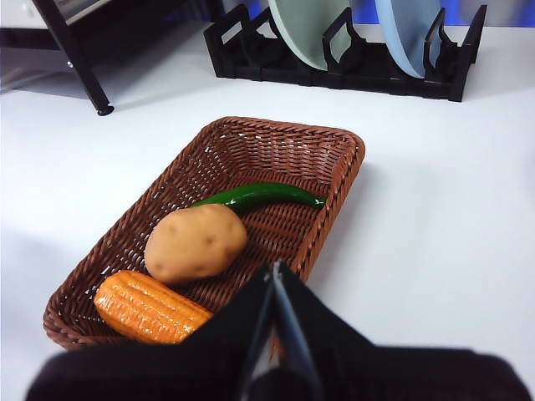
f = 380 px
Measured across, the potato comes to 6 cm.
